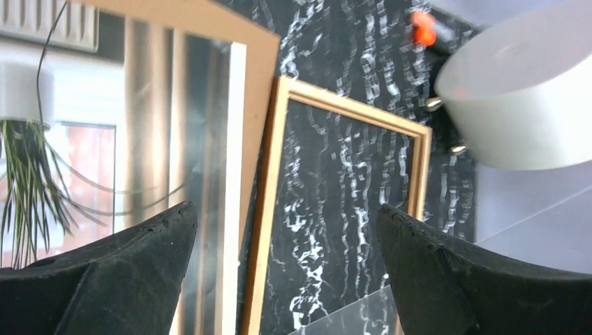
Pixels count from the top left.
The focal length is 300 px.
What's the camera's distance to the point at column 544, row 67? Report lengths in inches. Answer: 16.4 inches
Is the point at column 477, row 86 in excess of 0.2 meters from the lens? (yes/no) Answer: yes
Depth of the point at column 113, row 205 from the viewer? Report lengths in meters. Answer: 0.285 meters
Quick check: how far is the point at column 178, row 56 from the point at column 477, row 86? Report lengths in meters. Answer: 0.457 meters
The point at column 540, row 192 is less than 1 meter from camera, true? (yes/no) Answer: yes
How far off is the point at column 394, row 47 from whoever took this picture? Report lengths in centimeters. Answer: 52.0 centimeters
